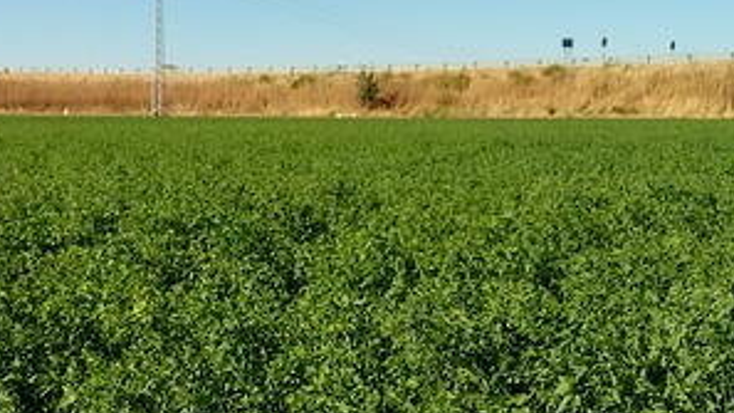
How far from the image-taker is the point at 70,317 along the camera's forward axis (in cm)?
884

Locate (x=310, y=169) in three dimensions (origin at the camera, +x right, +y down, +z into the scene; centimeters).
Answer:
(-139, -89, 2644)

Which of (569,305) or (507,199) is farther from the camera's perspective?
(507,199)

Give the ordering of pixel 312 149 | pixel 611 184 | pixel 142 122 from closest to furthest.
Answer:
pixel 611 184 → pixel 312 149 → pixel 142 122

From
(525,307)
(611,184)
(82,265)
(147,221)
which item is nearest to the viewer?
(525,307)

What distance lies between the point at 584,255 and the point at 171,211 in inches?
253

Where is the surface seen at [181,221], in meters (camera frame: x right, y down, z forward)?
(-2.64, 0.21, 15.34)

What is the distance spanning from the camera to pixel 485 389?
693cm

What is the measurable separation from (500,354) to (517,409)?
2223mm

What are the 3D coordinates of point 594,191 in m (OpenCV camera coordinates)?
(4.09, -0.25, 20.49)

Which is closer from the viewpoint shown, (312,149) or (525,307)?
(525,307)

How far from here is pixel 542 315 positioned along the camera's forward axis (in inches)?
349

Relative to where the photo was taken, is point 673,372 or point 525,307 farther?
point 525,307

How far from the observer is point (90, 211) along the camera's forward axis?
16.2 metres

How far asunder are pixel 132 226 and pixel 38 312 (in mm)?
5829

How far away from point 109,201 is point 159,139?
92.3ft

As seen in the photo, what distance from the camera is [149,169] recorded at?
26047mm

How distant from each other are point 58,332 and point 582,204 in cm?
1157

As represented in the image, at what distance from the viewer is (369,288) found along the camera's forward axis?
11.2m

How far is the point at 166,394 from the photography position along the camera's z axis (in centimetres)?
646

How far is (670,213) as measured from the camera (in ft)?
56.8

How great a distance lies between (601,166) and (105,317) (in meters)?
21.6

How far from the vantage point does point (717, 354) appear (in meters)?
7.38
